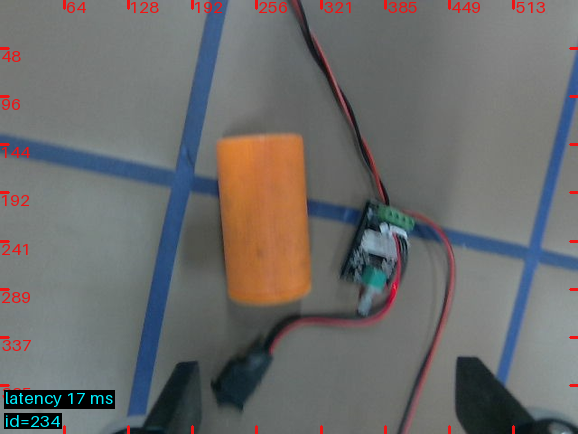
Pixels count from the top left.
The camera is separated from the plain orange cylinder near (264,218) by 21.6 centimeters.
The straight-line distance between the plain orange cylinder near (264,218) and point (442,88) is 14.3 centimeters.
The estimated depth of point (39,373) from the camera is 22.7 centimeters.
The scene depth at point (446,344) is 28.4 centimeters.
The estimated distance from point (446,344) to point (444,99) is 16.2 centimeters.
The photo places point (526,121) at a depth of 27.9 centimeters.
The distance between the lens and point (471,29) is 26.2 centimeters.
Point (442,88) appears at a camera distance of 26.2 centimeters.
